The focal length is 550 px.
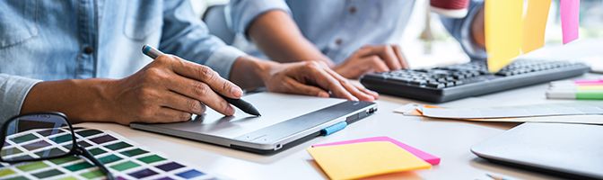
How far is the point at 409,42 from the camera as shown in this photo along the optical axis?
2793 millimetres

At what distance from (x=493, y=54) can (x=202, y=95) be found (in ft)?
0.98

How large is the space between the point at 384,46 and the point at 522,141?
52cm

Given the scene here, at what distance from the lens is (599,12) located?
80.4 inches

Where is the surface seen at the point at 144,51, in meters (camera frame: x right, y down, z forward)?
(-0.18, -0.04, 0.63)

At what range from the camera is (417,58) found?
247cm

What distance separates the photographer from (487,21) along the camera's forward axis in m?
0.56

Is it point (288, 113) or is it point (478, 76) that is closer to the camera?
point (288, 113)

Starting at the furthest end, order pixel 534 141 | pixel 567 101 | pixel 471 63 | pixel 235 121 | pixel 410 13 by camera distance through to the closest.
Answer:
pixel 410 13 → pixel 471 63 → pixel 567 101 → pixel 235 121 → pixel 534 141

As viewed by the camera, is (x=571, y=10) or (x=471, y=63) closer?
(x=571, y=10)

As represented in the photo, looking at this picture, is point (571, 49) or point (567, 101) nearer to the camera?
point (567, 101)

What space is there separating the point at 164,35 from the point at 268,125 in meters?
0.60

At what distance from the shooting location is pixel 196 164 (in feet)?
1.51

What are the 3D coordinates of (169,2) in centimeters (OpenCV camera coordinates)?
(-26, -17, 108)

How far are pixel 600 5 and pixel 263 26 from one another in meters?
1.42

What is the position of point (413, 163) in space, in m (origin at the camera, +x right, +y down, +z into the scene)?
(0.09, 0.06, 0.43)

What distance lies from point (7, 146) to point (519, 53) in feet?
1.62

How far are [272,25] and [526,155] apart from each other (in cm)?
80

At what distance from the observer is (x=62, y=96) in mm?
628

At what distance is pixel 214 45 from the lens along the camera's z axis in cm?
102

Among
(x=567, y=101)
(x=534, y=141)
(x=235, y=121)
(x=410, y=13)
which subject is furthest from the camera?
(x=410, y=13)

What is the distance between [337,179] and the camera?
408 millimetres

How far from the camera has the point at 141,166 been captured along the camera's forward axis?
1.40 feet
